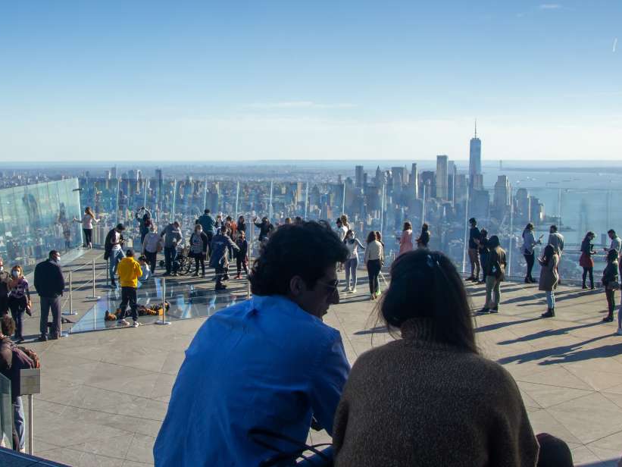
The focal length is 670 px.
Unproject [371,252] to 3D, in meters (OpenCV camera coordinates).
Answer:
(1.14, 0.35, 12.43)

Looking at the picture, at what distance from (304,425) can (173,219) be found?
18.8 m

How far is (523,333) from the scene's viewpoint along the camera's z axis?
32.7 ft

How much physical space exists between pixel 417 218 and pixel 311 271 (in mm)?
16061

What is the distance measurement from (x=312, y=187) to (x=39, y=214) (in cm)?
765

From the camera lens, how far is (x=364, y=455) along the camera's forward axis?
1.55 metres

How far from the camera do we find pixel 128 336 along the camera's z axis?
10136 mm

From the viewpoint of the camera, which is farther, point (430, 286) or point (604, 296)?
point (604, 296)

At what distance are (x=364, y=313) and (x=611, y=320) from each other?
4071mm

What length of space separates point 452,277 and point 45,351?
346 inches

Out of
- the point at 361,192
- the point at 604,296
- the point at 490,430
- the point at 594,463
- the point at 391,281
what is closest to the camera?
the point at 490,430

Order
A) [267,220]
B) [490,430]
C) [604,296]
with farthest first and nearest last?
[267,220], [604,296], [490,430]

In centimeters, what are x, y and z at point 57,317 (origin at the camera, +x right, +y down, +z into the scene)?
(-372, 123, 998)

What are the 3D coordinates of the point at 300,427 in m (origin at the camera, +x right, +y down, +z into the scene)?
(-0.03, 0.51, 1.76)

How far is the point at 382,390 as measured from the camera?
1557 mm

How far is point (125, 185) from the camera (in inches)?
846

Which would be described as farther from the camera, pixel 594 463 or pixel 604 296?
pixel 604 296

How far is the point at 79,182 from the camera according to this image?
20924 mm

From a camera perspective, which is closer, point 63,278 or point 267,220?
point 63,278

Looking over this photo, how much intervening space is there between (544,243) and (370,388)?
13.9 meters

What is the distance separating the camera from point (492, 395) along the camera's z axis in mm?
1490

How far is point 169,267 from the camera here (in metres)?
15.4

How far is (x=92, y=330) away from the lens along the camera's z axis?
10476mm
